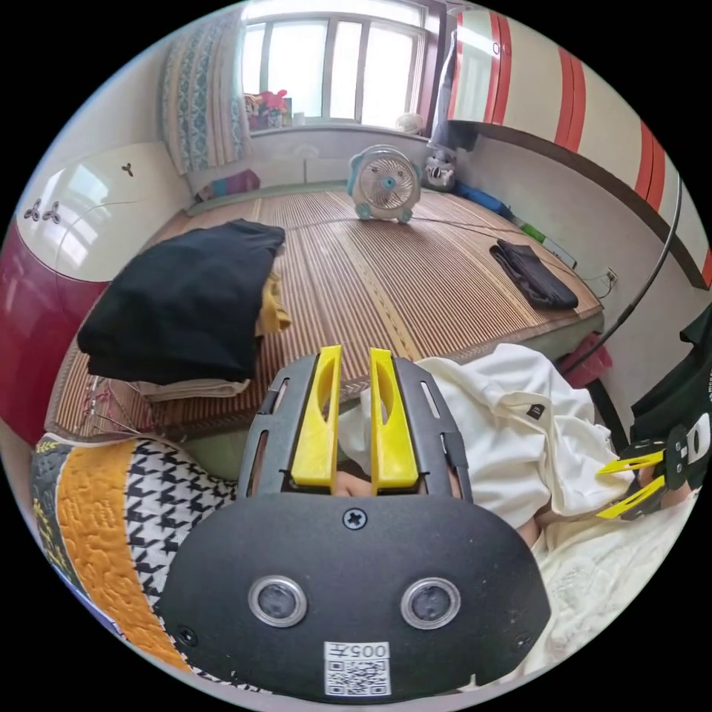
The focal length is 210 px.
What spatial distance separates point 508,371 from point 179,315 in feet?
1.820

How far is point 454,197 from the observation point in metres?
1.429

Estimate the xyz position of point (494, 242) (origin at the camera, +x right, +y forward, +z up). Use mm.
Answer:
(717, 870, 625)

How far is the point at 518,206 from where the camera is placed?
4.011ft

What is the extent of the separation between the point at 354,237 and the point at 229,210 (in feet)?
3.371

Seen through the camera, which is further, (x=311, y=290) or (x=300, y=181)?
(x=300, y=181)

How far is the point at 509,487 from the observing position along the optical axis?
213 millimetres

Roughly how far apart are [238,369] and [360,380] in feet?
0.721

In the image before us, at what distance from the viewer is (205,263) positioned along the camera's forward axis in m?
0.274

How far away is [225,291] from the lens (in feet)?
0.850

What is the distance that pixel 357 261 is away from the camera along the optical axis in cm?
62.0

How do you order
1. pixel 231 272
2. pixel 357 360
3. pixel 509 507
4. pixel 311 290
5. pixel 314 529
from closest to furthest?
pixel 314 529
pixel 509 507
pixel 231 272
pixel 357 360
pixel 311 290

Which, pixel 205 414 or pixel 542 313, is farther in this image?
pixel 542 313

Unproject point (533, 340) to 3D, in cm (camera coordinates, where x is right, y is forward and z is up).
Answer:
(54.3, 51.5, 6.2)

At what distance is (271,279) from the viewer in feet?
1.298

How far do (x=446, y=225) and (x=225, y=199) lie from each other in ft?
5.446

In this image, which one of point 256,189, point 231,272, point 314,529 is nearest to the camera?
point 314,529

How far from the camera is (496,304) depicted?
57.3cm

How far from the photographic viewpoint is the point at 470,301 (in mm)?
565

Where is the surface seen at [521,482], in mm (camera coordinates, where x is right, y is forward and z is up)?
(231, 212, -173)

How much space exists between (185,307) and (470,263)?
0.880 meters

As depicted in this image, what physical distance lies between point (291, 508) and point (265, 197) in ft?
5.739
